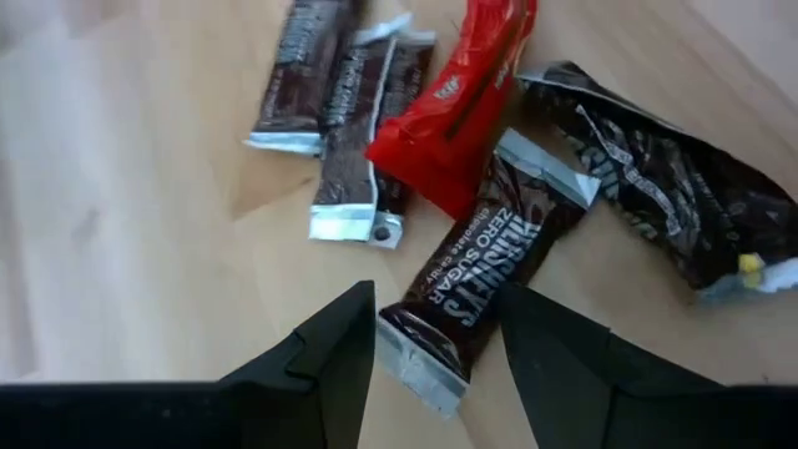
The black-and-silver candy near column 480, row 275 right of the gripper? Yes.
